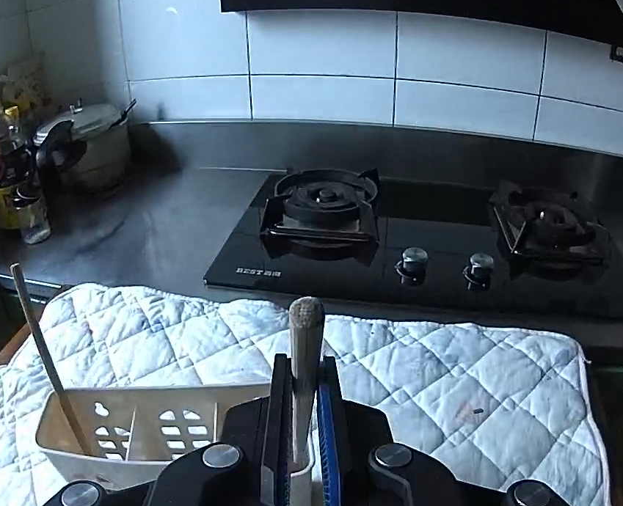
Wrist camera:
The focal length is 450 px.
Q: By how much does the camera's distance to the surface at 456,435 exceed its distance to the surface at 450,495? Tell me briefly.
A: Around 14.1 inches deeper.
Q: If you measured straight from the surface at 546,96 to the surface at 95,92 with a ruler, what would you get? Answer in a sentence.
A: I get 44.7 inches.
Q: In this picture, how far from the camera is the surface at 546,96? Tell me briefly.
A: Estimated at 34.6 inches.
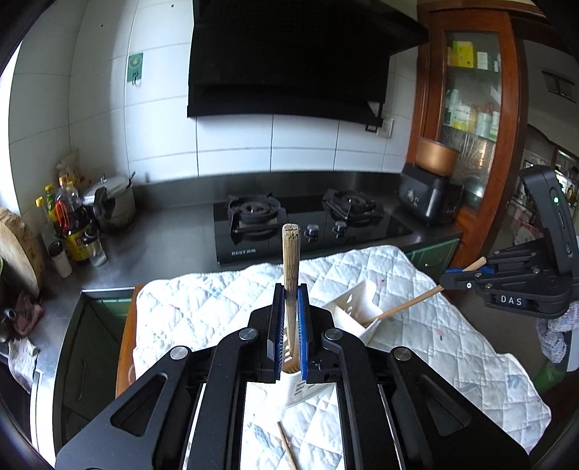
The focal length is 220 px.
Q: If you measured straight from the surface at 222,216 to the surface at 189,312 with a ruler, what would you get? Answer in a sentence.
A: I get 19.1 inches.
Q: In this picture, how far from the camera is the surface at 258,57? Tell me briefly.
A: Estimated at 25.5 inches.
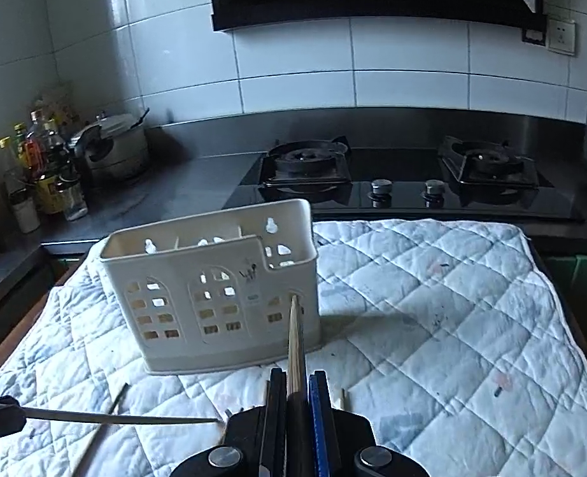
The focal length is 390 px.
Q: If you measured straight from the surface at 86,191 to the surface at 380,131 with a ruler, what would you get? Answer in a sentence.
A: I get 35.0 inches.
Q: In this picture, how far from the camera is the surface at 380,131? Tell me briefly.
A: Estimated at 42.7 inches.
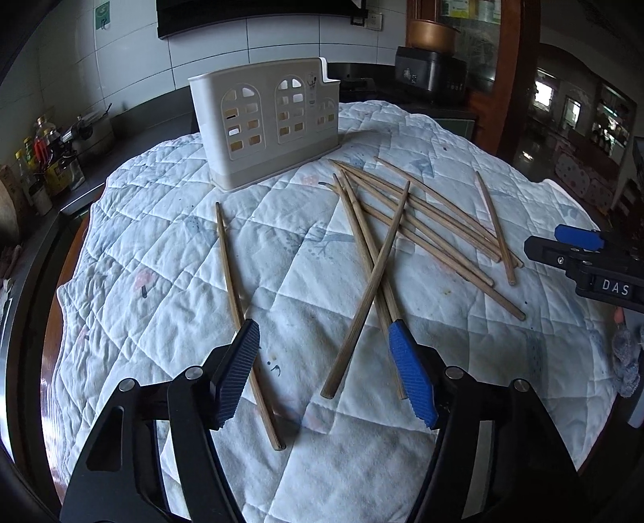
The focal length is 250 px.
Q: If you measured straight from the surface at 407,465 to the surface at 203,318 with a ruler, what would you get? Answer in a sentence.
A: I get 6.6 inches.
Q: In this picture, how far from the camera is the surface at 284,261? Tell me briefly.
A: Estimated at 7.8 inches.
